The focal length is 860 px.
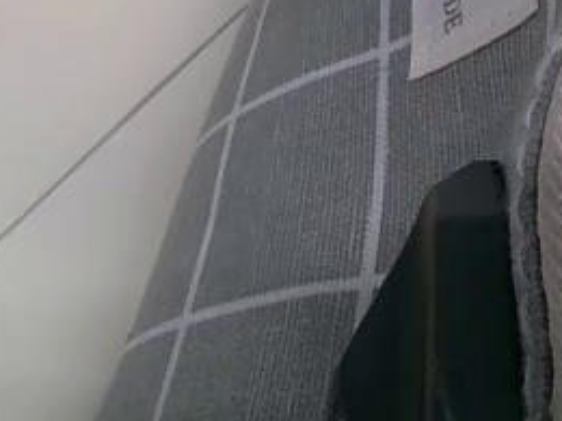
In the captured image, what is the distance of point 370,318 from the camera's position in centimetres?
7.3

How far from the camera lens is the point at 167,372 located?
0.133 meters

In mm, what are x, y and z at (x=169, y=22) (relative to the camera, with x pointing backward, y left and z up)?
(-265, 33, 57)

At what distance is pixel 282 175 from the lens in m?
0.137

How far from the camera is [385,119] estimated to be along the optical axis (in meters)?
0.125

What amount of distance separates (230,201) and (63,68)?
13.6 centimetres

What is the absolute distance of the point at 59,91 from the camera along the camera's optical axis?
256 mm

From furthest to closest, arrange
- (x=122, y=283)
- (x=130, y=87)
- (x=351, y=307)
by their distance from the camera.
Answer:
1. (x=130, y=87)
2. (x=122, y=283)
3. (x=351, y=307)

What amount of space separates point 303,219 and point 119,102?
0.421 ft

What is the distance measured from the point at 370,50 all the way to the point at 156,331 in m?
0.056

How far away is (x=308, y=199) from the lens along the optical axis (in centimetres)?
12.9

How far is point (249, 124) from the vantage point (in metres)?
0.156

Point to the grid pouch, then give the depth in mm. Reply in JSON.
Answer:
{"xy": [396, 115], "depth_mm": 123}

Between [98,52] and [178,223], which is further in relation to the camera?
[98,52]

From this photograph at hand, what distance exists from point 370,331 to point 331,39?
8.5 centimetres

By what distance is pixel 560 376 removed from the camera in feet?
0.205

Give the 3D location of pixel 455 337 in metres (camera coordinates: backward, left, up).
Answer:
(-0.066, -0.013, -0.010)
